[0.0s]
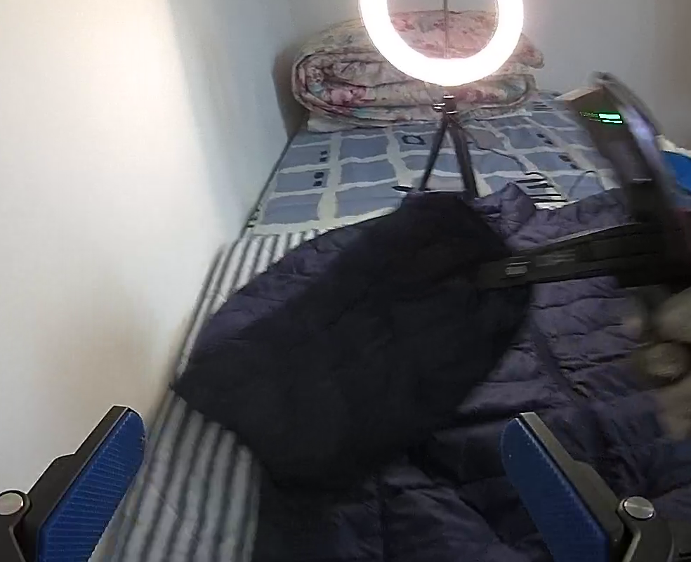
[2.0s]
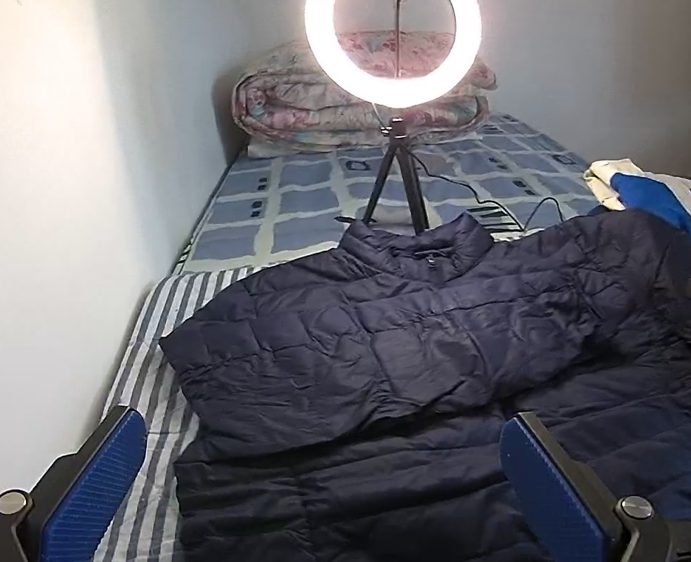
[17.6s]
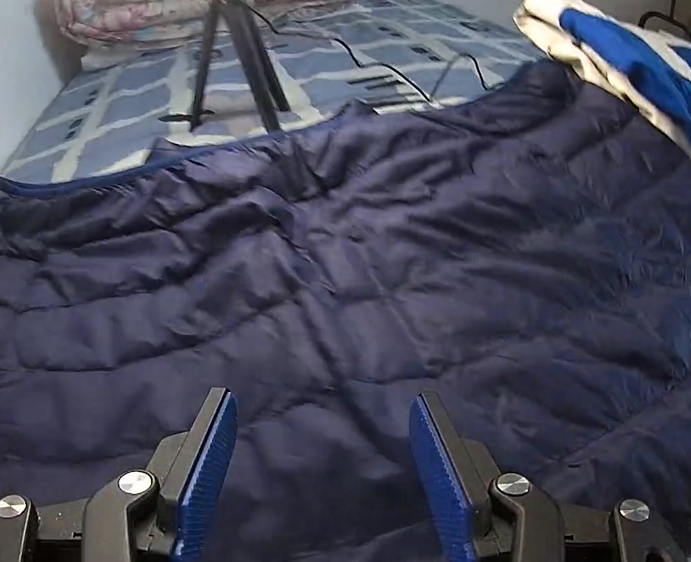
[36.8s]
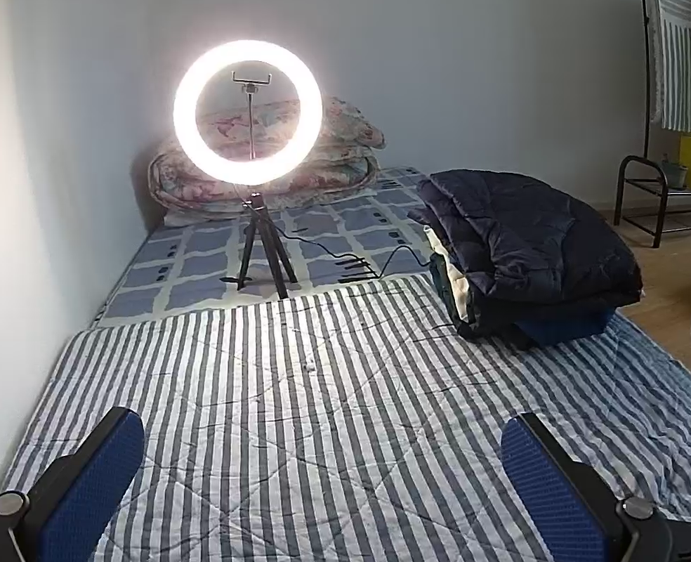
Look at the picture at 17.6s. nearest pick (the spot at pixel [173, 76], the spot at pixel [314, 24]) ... The spot at pixel [173, 76].
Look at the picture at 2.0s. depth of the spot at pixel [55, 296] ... 34.0 cm.
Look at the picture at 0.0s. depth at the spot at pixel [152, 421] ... 38.9 cm.
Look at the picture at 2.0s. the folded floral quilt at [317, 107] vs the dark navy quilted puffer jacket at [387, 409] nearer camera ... The dark navy quilted puffer jacket.
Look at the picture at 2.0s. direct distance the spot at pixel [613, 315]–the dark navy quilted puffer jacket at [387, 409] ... 27.9 cm.
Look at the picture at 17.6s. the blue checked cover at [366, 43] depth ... 63.8 cm.
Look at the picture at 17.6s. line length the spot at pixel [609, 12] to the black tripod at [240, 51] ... 187.2 cm.
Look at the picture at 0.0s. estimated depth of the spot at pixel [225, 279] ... 56.1 cm.
